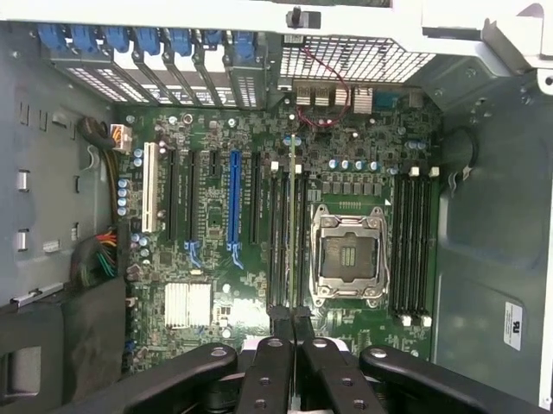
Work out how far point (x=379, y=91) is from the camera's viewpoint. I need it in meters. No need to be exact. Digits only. 0.32
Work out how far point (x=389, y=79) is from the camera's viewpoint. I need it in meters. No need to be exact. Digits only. 0.30
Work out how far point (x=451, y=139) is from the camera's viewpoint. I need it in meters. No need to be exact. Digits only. 0.32
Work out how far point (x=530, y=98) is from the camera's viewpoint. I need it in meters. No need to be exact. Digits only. 0.22
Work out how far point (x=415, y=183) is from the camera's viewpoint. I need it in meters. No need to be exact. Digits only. 0.34
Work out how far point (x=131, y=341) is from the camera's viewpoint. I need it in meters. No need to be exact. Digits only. 0.34
